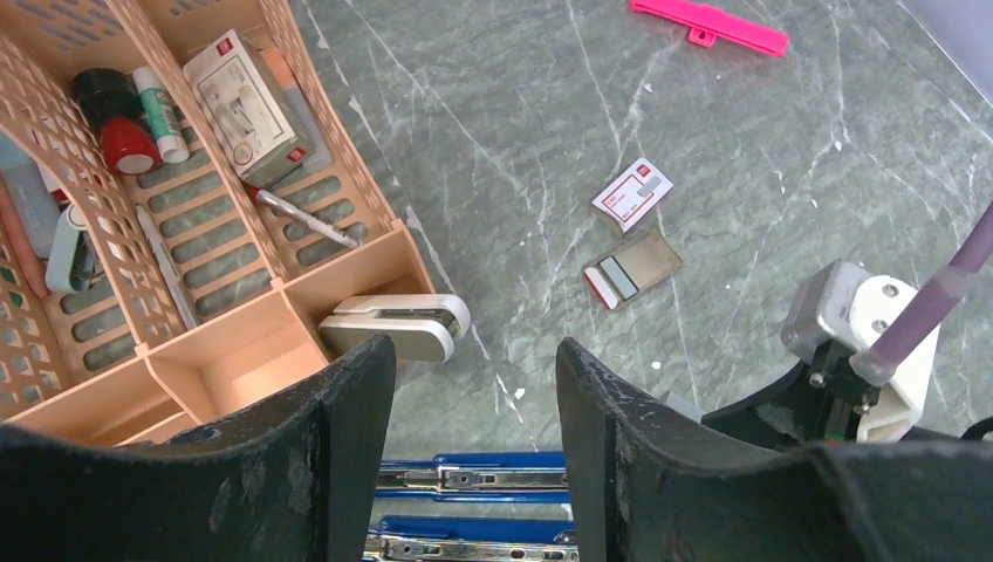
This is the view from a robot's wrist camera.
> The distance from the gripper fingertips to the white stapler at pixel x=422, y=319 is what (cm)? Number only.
17.3
